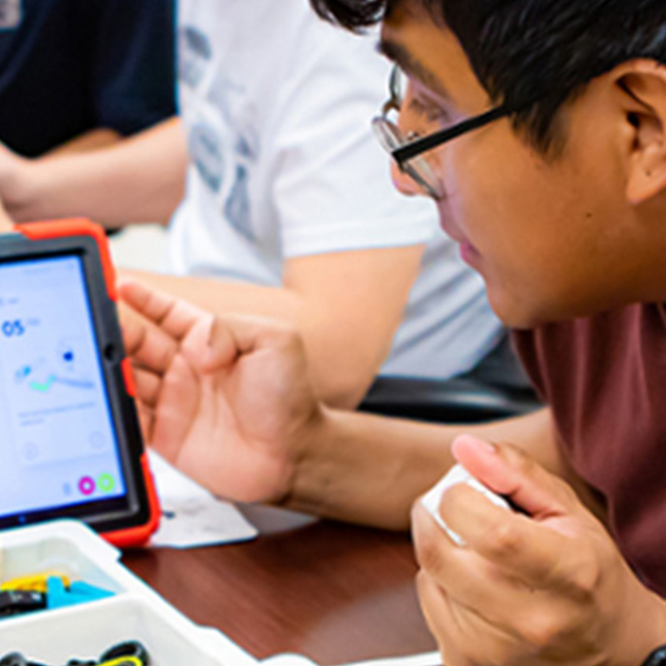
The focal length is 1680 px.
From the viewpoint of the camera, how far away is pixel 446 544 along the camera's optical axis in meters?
0.87

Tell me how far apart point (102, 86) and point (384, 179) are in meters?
0.81

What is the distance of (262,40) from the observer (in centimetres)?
166

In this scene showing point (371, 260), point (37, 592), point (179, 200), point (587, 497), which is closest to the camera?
point (37, 592)

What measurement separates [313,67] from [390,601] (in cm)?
61

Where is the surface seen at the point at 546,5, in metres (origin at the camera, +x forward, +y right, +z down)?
(0.85, 0.11, -0.16)

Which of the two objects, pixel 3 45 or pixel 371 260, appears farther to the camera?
pixel 3 45

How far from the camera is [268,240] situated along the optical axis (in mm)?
1695

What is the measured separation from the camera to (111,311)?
1.16 metres

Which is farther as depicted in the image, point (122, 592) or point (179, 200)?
point (179, 200)

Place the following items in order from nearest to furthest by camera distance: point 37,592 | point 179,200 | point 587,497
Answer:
point 37,592 → point 587,497 → point 179,200

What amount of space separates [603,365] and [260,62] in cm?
63

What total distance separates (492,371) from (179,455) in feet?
1.72

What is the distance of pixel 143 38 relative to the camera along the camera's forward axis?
2.17 metres

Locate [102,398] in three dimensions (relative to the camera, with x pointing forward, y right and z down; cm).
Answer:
(115, -16, 5)

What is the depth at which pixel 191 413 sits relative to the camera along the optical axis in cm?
125

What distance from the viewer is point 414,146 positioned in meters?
0.94

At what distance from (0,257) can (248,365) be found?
0.68 feet

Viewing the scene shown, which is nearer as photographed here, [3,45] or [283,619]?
[283,619]

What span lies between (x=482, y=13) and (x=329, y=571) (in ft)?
1.45

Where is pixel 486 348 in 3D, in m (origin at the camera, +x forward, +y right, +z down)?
(1.77, 0.16, 0.02)

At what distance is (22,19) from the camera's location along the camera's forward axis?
7.20ft

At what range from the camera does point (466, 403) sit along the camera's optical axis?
1518 millimetres
